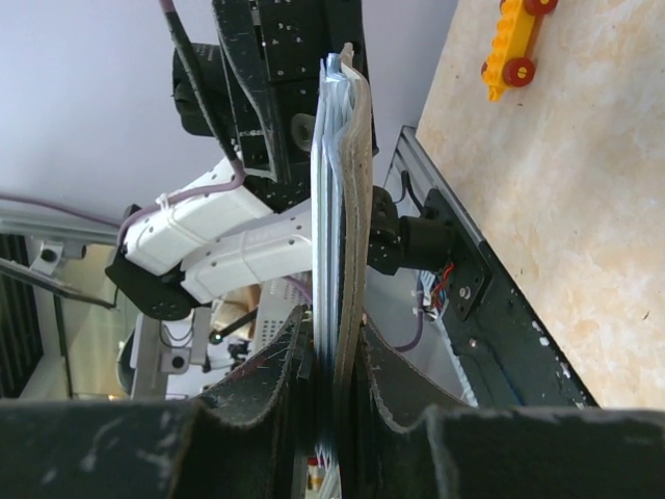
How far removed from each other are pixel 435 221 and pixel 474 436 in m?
0.52

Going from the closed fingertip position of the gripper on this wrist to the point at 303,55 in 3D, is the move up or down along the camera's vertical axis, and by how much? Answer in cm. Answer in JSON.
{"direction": "up", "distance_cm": 13.5}

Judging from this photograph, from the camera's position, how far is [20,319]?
12.300 feet

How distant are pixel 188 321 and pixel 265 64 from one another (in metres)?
0.71

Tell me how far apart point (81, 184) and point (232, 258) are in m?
0.44

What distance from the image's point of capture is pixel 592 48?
13.81 inches

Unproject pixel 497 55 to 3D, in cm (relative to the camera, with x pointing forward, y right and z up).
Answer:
(43.5, 16.2, 19.0)

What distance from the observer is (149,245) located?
47.6cm

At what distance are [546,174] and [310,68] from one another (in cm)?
23.9

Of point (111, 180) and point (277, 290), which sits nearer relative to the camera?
point (111, 180)

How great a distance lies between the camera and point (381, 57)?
0.70m

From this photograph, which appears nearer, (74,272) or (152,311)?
(152,311)

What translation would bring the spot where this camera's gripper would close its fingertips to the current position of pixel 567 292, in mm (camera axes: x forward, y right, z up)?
(198, 185, -12)

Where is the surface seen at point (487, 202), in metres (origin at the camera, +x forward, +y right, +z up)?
(0.481, 0.168, 0.051)

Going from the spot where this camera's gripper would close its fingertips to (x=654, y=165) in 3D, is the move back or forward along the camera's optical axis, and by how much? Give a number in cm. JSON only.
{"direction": "forward", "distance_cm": 13.5}

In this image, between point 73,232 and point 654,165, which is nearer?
point 654,165

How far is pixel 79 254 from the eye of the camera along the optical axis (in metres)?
0.83

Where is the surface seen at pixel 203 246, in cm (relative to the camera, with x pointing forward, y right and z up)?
(52.5, -15.0, 0.3)

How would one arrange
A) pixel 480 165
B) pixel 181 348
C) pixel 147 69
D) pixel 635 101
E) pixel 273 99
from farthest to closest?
1. pixel 181 348
2. pixel 147 69
3. pixel 480 165
4. pixel 635 101
5. pixel 273 99

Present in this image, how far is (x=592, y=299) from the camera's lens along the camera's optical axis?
1.052 feet

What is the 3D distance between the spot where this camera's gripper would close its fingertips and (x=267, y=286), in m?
0.75

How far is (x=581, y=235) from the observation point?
34.0 cm

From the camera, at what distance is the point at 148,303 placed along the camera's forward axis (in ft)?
1.72

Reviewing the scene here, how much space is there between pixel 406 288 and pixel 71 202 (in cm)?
60.8

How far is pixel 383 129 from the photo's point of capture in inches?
30.42

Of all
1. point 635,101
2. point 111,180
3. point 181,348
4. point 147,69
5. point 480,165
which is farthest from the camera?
point 181,348

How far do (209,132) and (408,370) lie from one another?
0.35m
